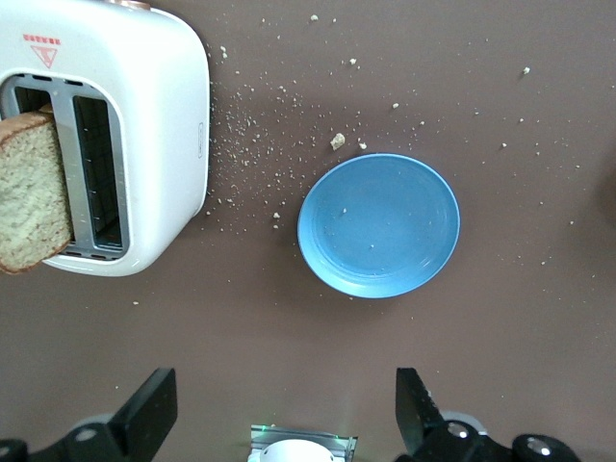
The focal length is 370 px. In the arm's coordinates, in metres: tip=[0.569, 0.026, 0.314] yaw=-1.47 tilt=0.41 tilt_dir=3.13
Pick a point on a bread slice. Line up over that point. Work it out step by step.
Bread slice: pixel (35, 214)
Where the gripper would land: (314, 159)
Error right in the image ≈ -0.207 m
Error up in the image ≈ 0.016 m (measured parallel to the ground, though from here the point appears below the landing spot)
Image right, in the arm's axes = (cos(yaw), sin(yaw)) = (cos(-1.47), sin(-1.47)) = (0.101, -0.995)
Image up, in the arm's axes = (-sin(yaw), cos(yaw)) = (0.995, 0.101)
Move = error right · image right + error up · image up = -0.207 · (0.101, -0.995) + 0.016 · (0.995, 0.101) = (-0.005, 0.208) m
New position = tip + move = (0.569, 0.026) + (-0.005, 0.208) = (0.564, 0.234) m
Length of the move = √((-0.005)² + 0.208²) = 0.208 m
Already lined up (within 0.02 m)? 0.208 ≥ 0.02, so no
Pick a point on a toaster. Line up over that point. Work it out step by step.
Toaster: pixel (118, 66)
Where the gripper would land: (314, 159)
Error right in the image ≈ -0.129 m
Error up in the image ≈ 0.116 m
Image right, in the arm's axes = (cos(yaw), sin(yaw)) = (cos(-1.47), sin(-1.47)) = (0.101, -0.995)
Image up, in the arm's axes = (-sin(yaw), cos(yaw)) = (0.995, 0.101)
Move = error right · image right + error up · image up = -0.129 · (0.101, -0.995) + 0.116 · (0.995, 0.101) = (0.102, 0.140) m
New position = tip + move = (0.569, 0.026) + (0.102, 0.140) = (0.671, 0.166) m
Length of the move = √(0.102² + 0.140²) = 0.173 m
Already lined up (within 0.02 m)? 0.173 ≥ 0.02, so no
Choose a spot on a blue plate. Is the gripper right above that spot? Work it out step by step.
Blue plate: pixel (379, 223)
Where the gripper would land: (314, 159)
Error right in the image ≈ 0.082 m
Error up in the image ≈ -0.082 m
Image right, in the arm's axes = (cos(yaw), sin(yaw)) = (cos(-1.47), sin(-1.47)) = (0.101, -0.995)
Image up, in the arm's axes = (-sin(yaw), cos(yaw)) = (0.995, 0.101)
Move = error right · image right + error up · image up = 0.082 · (0.101, -0.995) + (-0.082) · (0.995, 0.101) = (-0.073, -0.090) m
New position = tip + move = (0.569, 0.026) + (-0.073, -0.090) = (0.496, -0.064) m
Length of the move = √((-0.073)² + (-0.090)²) = 0.116 m
Lined up (within 0.02 m)? 0.116 ≥ 0.02, so no
